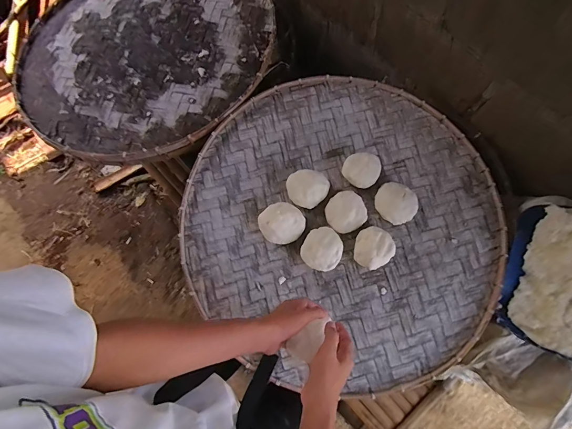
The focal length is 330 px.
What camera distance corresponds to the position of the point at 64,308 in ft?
1.103

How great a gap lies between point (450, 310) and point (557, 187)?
0.400 meters

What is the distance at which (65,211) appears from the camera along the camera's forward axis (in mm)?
1383

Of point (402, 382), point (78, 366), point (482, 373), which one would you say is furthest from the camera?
point (482, 373)

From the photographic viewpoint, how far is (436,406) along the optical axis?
4.008 ft

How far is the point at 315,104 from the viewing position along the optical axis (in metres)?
0.822

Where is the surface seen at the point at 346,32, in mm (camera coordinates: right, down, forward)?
(165, -494, 897)

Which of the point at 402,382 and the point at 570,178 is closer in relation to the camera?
the point at 402,382

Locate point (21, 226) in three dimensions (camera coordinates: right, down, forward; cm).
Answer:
(-109.4, 4.9, 136.6)

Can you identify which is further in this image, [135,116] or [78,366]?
[135,116]

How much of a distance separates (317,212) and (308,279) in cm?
15.5

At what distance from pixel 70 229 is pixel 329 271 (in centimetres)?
118.2

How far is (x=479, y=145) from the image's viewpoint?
80.6 centimetres

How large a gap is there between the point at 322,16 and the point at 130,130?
598mm

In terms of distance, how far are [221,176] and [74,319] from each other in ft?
1.560

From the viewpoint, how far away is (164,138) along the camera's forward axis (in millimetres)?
789

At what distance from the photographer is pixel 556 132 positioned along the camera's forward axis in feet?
2.235

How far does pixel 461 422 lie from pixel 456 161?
0.995 meters

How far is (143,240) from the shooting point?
4.519 feet

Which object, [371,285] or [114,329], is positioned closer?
[114,329]

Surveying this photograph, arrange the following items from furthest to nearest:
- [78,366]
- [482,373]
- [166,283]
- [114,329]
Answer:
[166,283] → [482,373] → [114,329] → [78,366]

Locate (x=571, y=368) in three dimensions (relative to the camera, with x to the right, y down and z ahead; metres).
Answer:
(0.591, 0.319, 0.684)

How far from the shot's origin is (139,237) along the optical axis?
137.9 centimetres
